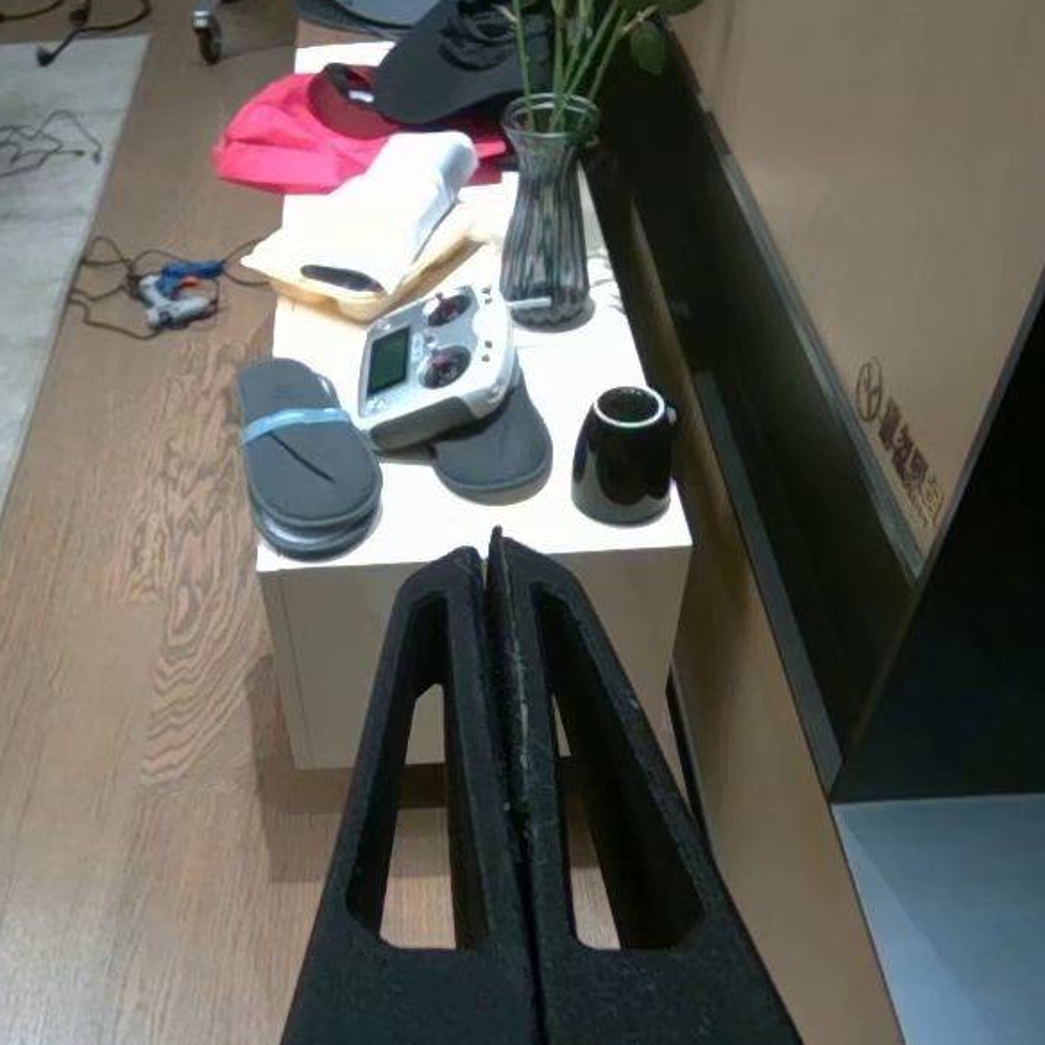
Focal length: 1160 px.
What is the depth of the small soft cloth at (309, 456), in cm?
104.9
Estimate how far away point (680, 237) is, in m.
1.283
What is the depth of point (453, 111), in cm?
148.9
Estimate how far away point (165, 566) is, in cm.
160.3
